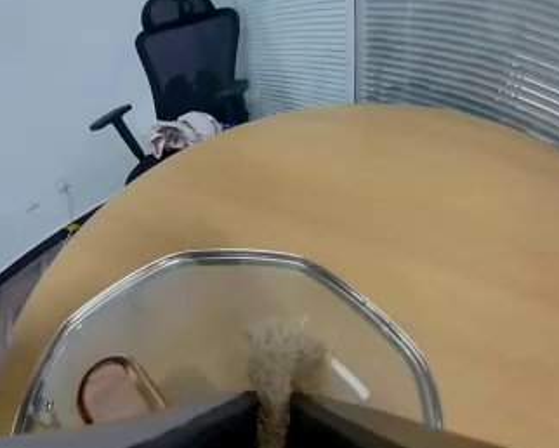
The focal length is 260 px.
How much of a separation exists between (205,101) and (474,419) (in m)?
1.45

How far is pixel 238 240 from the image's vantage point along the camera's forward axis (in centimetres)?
26.4

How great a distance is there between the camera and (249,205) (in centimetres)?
30.8

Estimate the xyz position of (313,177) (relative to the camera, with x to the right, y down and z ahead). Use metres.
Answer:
(0.044, -0.060, 0.343)

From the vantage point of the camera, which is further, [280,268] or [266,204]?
[266,204]

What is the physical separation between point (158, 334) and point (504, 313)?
0.29 meters

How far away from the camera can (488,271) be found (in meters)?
0.20

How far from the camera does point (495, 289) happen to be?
18.9 centimetres

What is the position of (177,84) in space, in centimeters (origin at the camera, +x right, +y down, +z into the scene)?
(-50.6, -71.9, 123.5)

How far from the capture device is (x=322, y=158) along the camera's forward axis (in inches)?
15.02

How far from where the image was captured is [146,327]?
0.624 ft

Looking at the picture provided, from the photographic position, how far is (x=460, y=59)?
0.55 metres

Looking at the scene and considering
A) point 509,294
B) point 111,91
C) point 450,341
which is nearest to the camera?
point 450,341

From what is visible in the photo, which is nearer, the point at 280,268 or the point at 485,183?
the point at 280,268

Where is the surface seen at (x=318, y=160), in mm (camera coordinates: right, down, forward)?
(56, -92, 378)

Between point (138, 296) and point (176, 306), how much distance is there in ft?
0.14

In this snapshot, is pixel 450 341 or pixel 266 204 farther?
pixel 266 204

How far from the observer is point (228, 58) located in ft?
3.79

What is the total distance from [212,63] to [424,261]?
1331mm

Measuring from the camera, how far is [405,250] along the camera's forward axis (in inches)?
9.18

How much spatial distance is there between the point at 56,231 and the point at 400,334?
7.259 feet

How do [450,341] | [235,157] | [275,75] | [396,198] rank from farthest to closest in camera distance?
[275,75] > [235,157] > [396,198] > [450,341]

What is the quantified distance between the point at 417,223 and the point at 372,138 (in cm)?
22.3
